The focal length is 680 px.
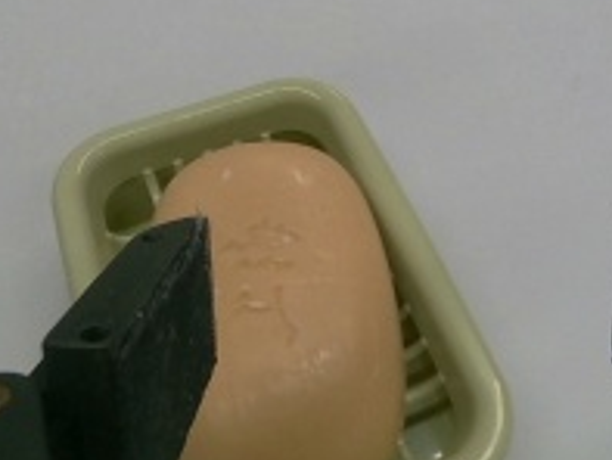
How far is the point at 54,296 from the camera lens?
0.197m

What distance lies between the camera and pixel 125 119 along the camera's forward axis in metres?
0.230

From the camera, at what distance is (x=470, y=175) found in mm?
212

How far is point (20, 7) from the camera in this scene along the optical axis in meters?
0.260

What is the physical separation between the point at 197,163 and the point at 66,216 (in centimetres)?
3.5

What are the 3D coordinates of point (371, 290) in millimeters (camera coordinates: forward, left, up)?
(151, -15, -14)

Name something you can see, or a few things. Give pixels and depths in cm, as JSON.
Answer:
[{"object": "green dish", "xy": [464, 380], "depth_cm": 15.0}, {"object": "soap bar", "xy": [290, 318], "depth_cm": 14.4}]

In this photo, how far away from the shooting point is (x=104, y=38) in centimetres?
25.0

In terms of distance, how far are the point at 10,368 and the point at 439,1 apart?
0.192 m

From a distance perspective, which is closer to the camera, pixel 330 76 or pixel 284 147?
pixel 284 147

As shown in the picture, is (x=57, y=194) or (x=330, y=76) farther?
(x=330, y=76)

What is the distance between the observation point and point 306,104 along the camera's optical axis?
19.1cm

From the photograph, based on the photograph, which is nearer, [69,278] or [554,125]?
[69,278]

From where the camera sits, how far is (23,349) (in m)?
0.189

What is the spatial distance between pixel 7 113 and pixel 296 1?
0.111 meters

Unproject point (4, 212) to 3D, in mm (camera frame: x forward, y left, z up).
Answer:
(212, 92, 5)

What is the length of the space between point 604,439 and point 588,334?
0.029m

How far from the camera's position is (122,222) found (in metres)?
0.194
